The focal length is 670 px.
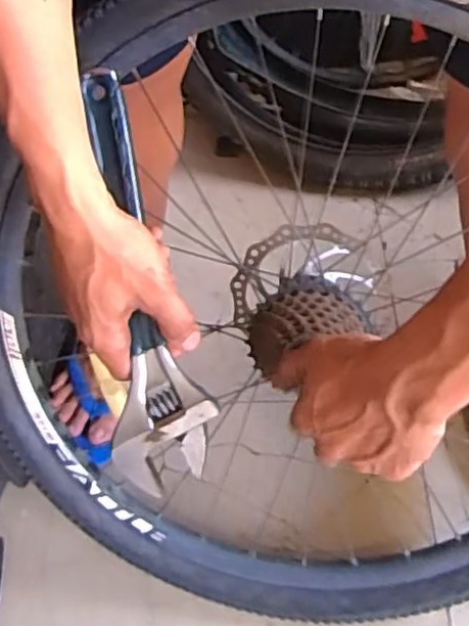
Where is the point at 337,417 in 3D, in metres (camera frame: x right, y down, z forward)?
(0.066, 0.064, 0.441)

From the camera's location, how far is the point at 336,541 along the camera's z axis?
770 millimetres

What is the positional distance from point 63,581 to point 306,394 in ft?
1.500

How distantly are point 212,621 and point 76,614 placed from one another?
0.144 m

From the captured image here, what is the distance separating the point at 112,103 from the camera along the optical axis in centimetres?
46.2

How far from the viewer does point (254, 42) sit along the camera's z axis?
1.108 m

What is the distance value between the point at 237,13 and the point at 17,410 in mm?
416

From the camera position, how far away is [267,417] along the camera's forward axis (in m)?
0.844

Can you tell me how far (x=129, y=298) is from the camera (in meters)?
0.424

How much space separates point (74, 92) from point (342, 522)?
56.8 centimetres

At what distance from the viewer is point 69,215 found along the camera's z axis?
0.400 metres

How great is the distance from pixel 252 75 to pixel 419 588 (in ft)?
2.611

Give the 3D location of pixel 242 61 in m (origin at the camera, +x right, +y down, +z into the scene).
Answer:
(0.014, -0.428, 1.094)

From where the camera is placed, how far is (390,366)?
403 mm

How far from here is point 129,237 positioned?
415mm

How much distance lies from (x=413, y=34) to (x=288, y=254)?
76.6 cm

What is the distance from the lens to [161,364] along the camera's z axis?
468mm

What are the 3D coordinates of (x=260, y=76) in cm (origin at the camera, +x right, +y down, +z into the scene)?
(4.3, -40.7, 110.6)
